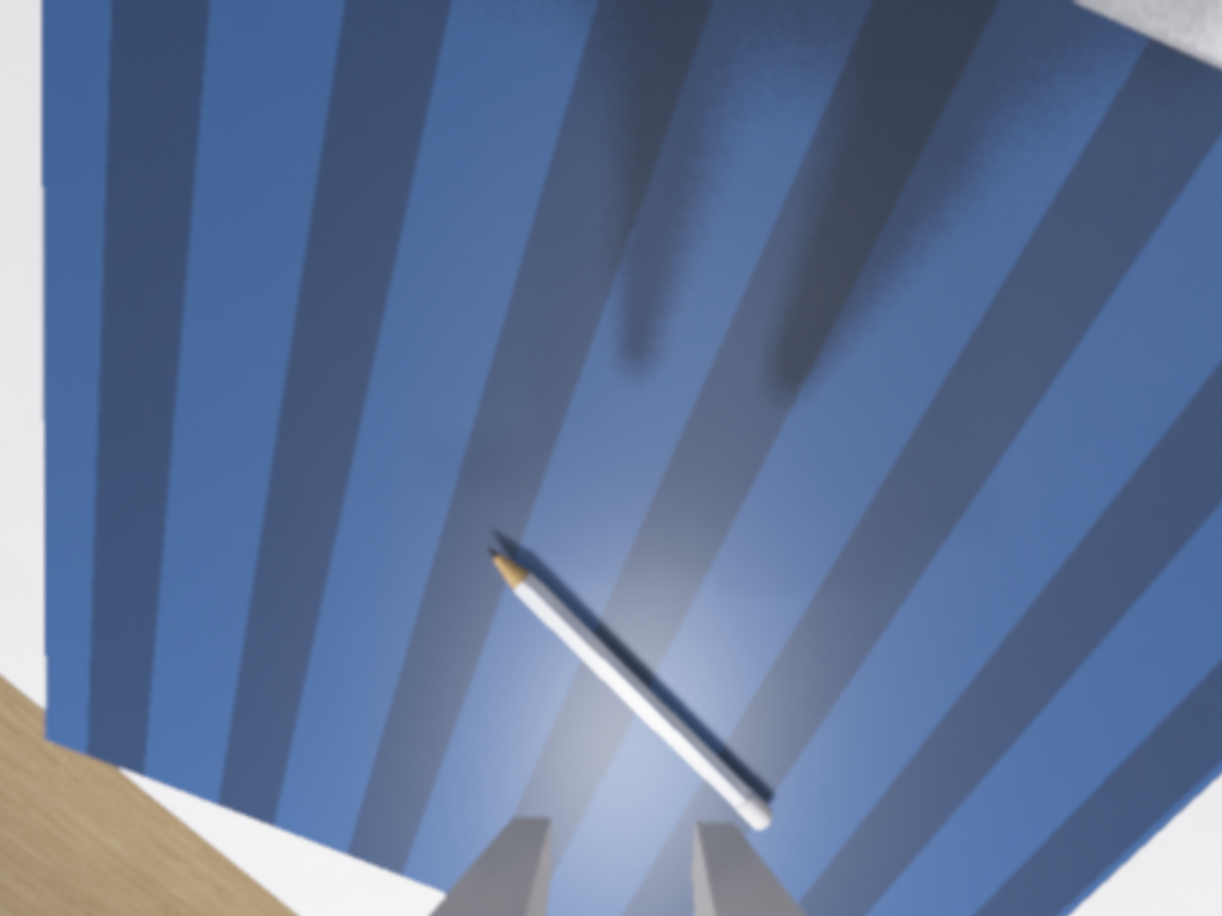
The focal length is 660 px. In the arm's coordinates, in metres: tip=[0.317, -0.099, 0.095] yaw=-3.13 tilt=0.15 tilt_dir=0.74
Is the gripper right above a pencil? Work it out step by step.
Pencil: at (635, 692)
Where the gripper would land: (657, 626)
Gap right in the image ≈ -0.005 m
Gap up in the image ≈ -0.018 m
Image right, in the arm's axes = (cos(yaw), sin(yaw)) = (cos(-3.13), sin(-3.13)) = (-1.000, -0.012)
Image up, in the arm's axes = (-sin(yaw), cos(yaw)) = (0.012, -1.000)
Move = gap right · image right + gap up · image up = -0.005 · (-1.000, -0.012) + (-0.018) · (0.012, -1.000) = (0.005, 0.018) m
New position = tip + move = (0.317, -0.099) + (0.005, 0.018) = (0.322, -0.081) m
Distance to move = √(0.005² + 0.018²) = 0.019 m
Lined up (within 0.02 m)? 0.019 < 0.02, so yes
